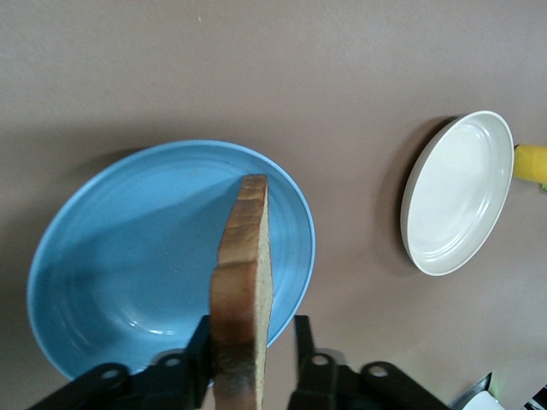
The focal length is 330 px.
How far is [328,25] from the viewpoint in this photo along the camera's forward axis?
0.26 metres

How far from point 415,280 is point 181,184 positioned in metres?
0.34

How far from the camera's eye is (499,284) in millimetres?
575

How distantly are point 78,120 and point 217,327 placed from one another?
5.92 inches

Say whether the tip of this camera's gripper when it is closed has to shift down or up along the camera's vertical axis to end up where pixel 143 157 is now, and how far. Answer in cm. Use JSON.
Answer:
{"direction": "up", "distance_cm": 9.2}

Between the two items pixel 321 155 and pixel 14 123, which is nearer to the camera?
pixel 14 123

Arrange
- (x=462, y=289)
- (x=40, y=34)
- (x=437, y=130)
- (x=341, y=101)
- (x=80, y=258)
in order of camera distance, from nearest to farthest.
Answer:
(x=40, y=34)
(x=80, y=258)
(x=341, y=101)
(x=437, y=130)
(x=462, y=289)

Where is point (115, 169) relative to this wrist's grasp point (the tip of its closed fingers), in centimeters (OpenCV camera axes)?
(-7.9, -8.4, 1.9)

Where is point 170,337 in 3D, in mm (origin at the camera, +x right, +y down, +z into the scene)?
(-82, 101, 257)

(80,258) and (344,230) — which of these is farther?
(344,230)

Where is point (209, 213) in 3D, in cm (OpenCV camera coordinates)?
(-5.0, 0.3, 24.8)

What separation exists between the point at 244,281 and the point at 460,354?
61.1cm

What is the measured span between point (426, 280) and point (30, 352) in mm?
430

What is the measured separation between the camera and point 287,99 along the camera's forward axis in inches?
10.12

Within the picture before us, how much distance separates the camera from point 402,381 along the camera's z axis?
0.10m

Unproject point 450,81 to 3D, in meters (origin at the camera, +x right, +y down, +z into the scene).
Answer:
(0.185, -0.135, 0.348)

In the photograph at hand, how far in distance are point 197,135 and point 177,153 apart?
1.00 inches

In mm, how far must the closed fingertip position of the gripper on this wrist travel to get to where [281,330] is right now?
130

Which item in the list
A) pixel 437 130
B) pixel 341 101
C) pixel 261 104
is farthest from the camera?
pixel 437 130

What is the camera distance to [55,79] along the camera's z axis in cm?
18.1

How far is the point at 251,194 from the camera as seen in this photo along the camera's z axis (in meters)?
0.20

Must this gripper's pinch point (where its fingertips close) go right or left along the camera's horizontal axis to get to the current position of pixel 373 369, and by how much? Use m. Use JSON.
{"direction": "right", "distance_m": 0.042}

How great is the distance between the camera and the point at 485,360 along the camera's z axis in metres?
0.65

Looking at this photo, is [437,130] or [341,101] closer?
[341,101]

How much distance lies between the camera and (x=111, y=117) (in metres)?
0.20

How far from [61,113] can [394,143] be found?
0.28 meters

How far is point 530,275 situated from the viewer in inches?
25.17
